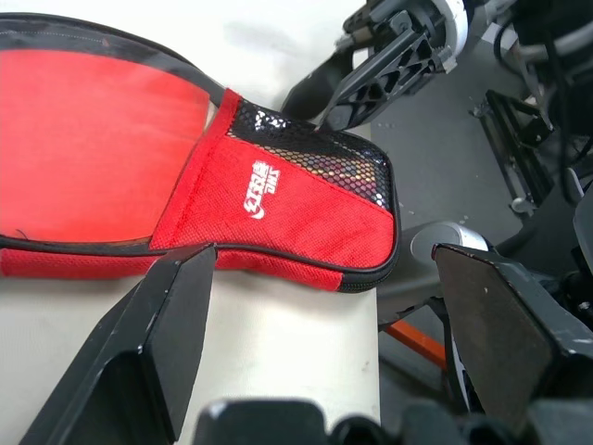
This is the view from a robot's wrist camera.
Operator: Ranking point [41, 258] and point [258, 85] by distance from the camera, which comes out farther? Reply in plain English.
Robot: It's point [258, 85].
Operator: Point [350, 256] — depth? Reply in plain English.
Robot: Looks like 7.5 in.
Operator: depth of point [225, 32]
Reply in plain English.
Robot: 12.7 in.
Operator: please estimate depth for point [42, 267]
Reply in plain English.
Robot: The depth is 5.6 in.
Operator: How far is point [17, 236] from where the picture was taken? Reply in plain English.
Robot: I'd say 5.5 in.
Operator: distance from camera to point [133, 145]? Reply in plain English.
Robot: Its depth is about 7.5 in.
